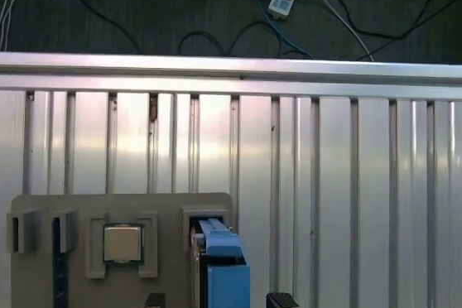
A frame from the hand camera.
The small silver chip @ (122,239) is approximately 3.3 cm in width.
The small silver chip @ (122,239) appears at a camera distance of 29.3 cm.
